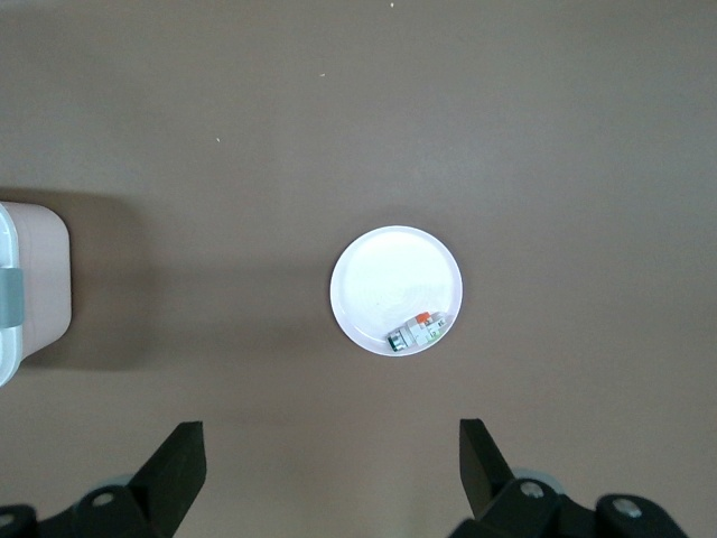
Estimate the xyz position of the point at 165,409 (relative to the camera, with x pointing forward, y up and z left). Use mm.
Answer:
(647, -209, 294)

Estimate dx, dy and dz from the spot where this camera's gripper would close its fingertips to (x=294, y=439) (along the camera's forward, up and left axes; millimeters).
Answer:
(490, -196, 90)

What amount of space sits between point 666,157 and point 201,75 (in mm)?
650

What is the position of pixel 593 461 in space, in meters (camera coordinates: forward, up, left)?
(0.660, -0.292, -0.357)

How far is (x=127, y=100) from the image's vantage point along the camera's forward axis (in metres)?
0.586

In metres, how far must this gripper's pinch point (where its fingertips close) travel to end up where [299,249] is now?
0.466

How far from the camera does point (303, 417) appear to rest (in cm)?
64.9

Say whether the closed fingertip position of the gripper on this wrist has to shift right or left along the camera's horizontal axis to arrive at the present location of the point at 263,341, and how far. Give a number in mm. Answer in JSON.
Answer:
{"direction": "left", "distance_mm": 131}

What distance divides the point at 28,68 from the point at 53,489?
617 millimetres

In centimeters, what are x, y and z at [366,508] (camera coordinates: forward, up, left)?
(67.0, -36.9, -0.9)

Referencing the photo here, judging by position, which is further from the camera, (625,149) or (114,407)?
(114,407)

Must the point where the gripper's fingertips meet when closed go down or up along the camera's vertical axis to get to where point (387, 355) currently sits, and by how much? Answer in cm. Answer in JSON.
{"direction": "down", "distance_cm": 6.5}

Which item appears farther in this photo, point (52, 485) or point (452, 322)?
point (52, 485)

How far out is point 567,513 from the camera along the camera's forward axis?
100 millimetres

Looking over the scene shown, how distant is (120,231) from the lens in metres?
0.611

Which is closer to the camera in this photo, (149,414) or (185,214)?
(185,214)

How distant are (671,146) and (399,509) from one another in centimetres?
66.3

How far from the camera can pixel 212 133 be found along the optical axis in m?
0.593

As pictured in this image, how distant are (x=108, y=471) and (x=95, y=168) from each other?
0.456 metres

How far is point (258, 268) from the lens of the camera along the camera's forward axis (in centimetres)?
61.9

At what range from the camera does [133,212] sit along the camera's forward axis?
0.607m

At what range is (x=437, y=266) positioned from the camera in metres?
0.616

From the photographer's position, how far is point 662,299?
62.5 centimetres

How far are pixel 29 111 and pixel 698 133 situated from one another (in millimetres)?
920

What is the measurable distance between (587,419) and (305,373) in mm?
431
